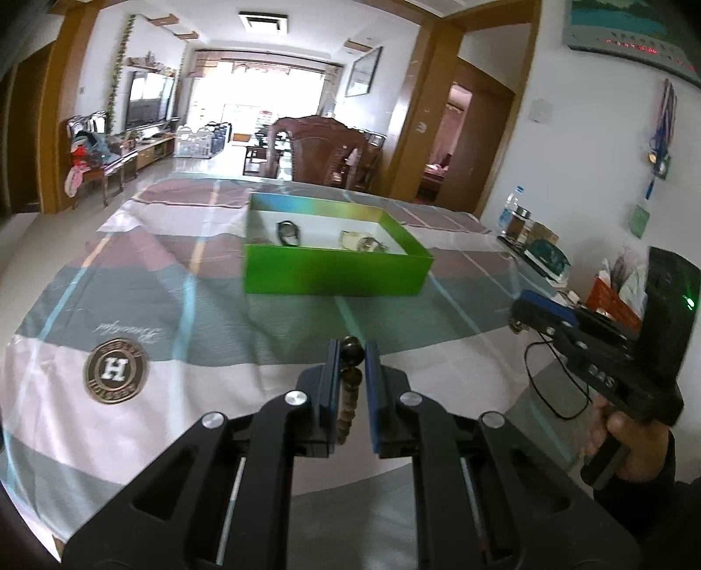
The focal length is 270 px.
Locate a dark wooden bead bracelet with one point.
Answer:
(351, 382)

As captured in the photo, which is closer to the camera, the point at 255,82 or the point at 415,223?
the point at 415,223

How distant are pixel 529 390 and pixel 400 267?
27.1 centimetres

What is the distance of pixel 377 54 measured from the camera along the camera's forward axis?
2.961 metres

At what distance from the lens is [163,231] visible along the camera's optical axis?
39.6 cm

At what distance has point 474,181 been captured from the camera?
9.594 ft

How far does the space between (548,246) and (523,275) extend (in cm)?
15.9

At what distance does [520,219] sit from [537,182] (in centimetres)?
26.6

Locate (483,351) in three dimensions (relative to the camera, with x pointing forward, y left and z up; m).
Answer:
(0.359, -0.199, -0.110)

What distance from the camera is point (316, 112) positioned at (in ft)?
16.576

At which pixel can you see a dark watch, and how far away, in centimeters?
(287,233), 47.7 centimeters

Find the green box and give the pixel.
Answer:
(333,274)

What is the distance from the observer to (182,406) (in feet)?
0.596

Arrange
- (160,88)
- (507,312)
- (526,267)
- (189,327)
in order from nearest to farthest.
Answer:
1. (189,327)
2. (507,312)
3. (526,267)
4. (160,88)

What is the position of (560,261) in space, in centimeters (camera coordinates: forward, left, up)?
(64.4, -64.2, 5.1)

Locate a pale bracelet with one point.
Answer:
(362, 241)

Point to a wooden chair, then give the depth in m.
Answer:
(324, 154), 1.082 m

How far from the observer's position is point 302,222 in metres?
0.505

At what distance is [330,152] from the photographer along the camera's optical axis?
1086mm

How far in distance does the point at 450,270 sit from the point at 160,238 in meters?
0.580

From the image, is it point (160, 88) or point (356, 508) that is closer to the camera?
point (356, 508)

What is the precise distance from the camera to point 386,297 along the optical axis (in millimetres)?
412
